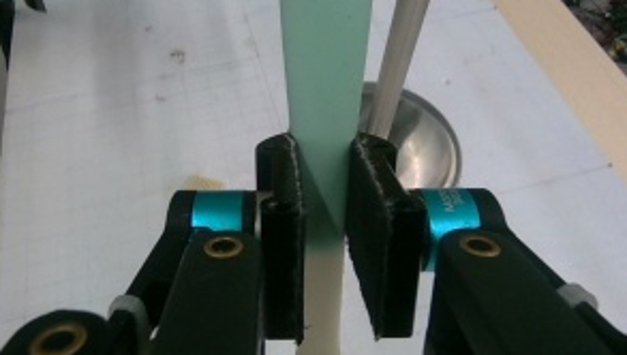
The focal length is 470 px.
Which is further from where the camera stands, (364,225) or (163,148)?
(163,148)

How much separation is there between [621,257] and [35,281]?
43.5 cm

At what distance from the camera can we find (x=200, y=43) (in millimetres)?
457

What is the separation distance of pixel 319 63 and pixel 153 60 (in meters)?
0.403

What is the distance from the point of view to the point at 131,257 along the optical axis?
0.345m

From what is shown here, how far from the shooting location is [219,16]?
47.7 centimetres

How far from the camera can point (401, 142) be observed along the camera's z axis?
0.397m

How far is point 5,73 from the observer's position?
48.51 inches

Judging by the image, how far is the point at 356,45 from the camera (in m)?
0.085

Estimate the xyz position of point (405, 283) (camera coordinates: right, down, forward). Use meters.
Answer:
(0.015, 0.018, 0.081)

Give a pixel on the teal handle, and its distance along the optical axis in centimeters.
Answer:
[324, 28], 8.2 centimeters

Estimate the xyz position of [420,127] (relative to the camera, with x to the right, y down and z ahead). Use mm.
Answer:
(91, -44, 408)

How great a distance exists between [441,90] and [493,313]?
1.315ft

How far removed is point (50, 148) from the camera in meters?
0.390

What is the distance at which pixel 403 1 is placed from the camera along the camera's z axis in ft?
0.853

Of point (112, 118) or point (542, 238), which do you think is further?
point (112, 118)

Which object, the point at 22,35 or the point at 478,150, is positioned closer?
the point at 478,150

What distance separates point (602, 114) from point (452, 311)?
0.442 meters
